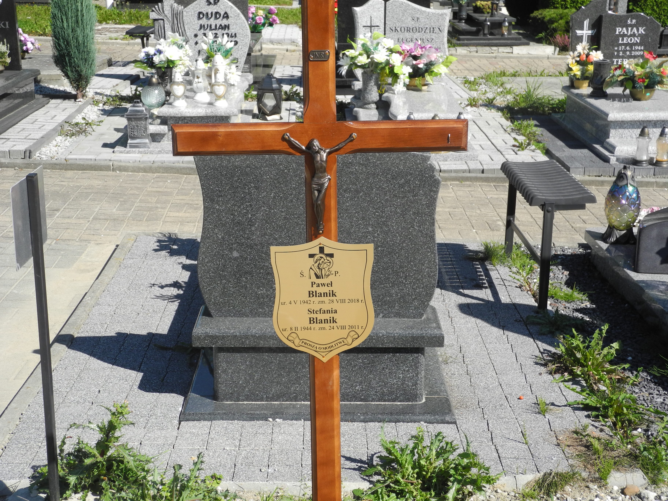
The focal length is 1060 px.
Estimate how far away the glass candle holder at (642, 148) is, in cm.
747.0
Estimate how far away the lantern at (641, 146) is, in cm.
747.0
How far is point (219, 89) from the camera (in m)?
7.82
